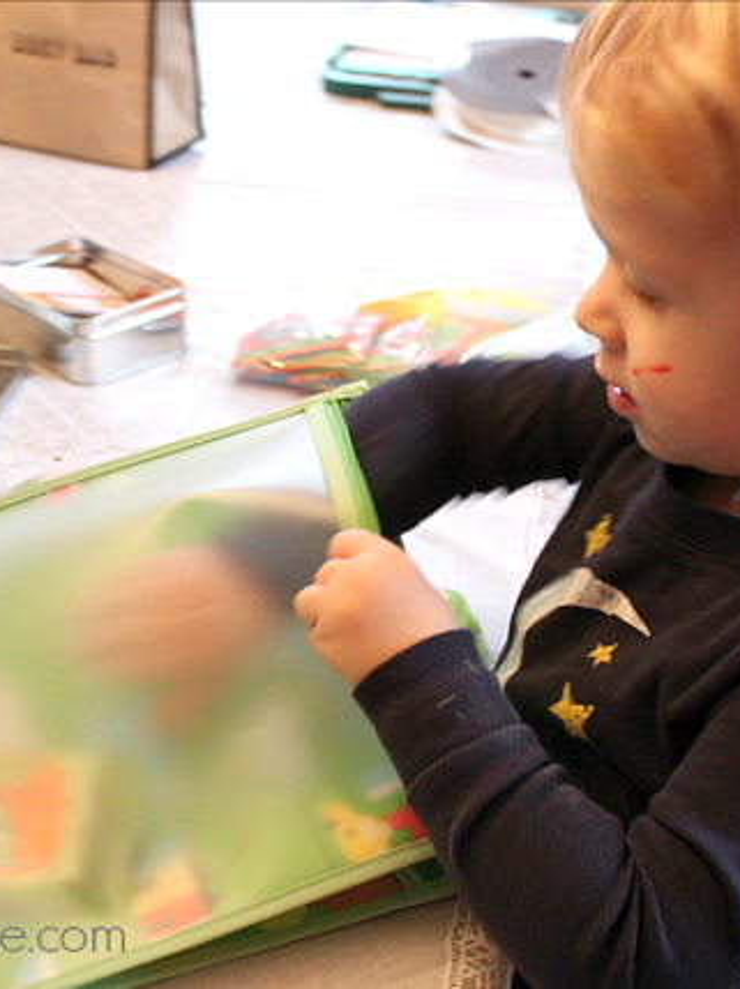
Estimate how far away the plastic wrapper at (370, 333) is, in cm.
87.5
